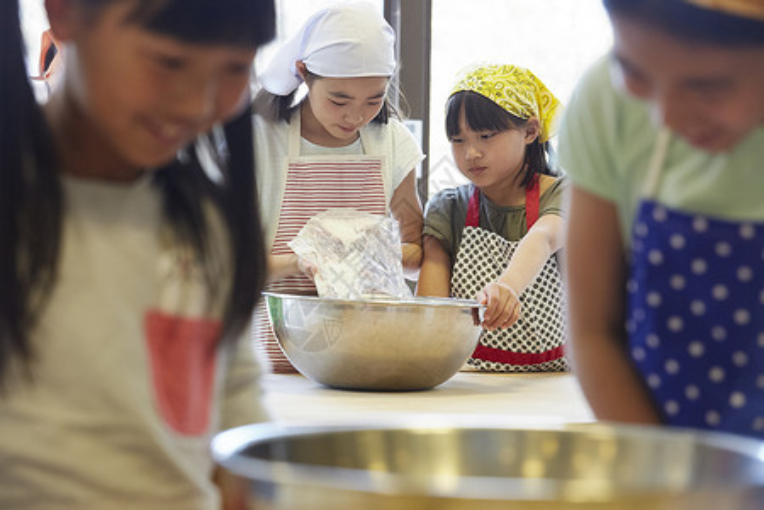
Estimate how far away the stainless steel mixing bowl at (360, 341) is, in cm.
221.9
